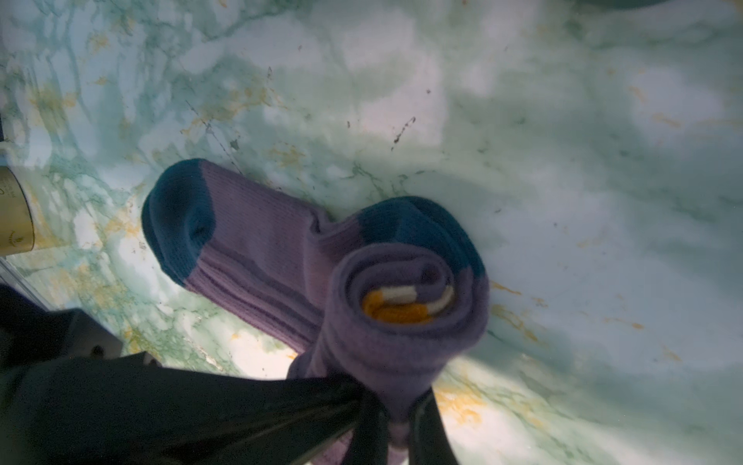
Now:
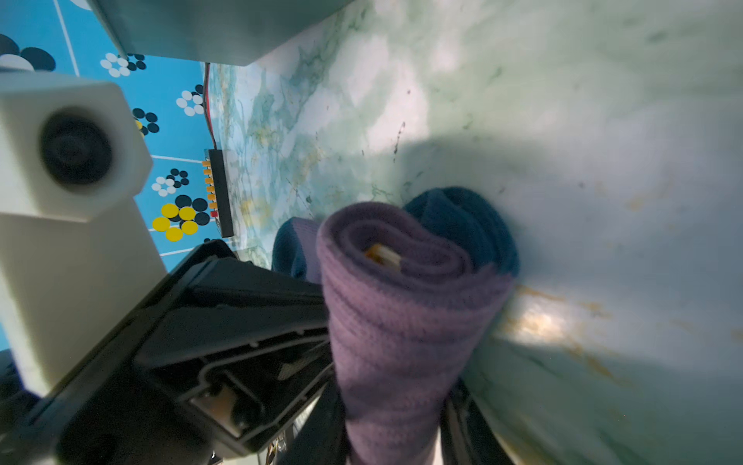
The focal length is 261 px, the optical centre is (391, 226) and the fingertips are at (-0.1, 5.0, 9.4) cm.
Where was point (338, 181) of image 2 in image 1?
[299, 142]
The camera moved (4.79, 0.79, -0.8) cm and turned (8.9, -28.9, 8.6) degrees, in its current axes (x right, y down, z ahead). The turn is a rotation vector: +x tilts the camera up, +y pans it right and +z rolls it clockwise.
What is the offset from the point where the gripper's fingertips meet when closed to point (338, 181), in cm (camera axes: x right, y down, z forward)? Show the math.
Match in image 1: (299, 142)
Lens distortion: small
Without the rotation = (299, 142) rotated by (-8.9, 28.9, -8.6) degrees = (428, 192)
Shift in x = 428 - 338 = 90 px
Pixels from centre = 428 - 391 = 37 px
Depth = (focal length * move right - pixels from centre * move ahead) / shift = (261 * 4.79 - 37 * (-0.8)) / 90 = (1250.19 - (-29.6)) / 90 = 1279.79 / 90 = 14.2 cm
Right of the camera = (x - centre x) * depth / focal length = (338 - 391) * 14.2 / 261 = -2.9 cm
Down from the camera = (y - centre y) * depth / focal length = (181 - 226) * 14.2 / 261 = -2.4 cm
Offset = (right, down, depth) - fingertips = (-2.9, -2.4, 14.2) - (-0.1, 5.0, 9.4) = (-2.8, -7.4, 4.8) cm
If I closed now, would that point be between the fingertips? no
